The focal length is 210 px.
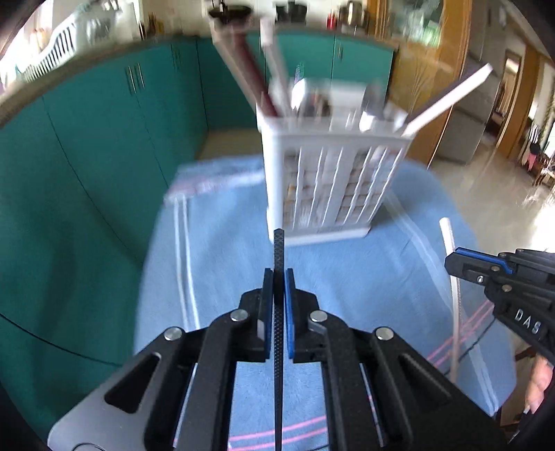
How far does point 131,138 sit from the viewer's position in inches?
21.51

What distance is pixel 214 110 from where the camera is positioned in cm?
128.6

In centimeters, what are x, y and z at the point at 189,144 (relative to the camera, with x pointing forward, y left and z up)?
(107.4, 49.8, 42.6)

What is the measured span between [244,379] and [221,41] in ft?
0.894

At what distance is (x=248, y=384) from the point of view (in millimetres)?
159

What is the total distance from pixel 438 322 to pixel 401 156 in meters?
0.207

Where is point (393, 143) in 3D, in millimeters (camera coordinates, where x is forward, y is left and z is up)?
(164, -105, 70)

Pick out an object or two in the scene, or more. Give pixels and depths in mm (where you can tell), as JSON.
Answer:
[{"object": "black textured chopstick", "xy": [279, 243]}, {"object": "white lattice basket", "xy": [332, 180], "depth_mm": 195}, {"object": "blue cloth", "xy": [215, 260], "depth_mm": 249}]

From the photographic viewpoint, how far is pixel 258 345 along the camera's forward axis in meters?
0.065

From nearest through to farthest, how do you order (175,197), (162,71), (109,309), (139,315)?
(139,315) < (175,197) < (109,309) < (162,71)

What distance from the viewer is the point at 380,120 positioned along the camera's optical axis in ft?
0.620

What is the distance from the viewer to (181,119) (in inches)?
36.74

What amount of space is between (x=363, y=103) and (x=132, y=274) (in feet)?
2.481

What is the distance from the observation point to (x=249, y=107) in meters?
1.301

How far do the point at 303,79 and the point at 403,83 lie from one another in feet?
2.202

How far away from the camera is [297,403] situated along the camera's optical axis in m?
0.146

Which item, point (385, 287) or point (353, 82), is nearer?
point (385, 287)

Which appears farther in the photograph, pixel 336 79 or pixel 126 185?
pixel 336 79
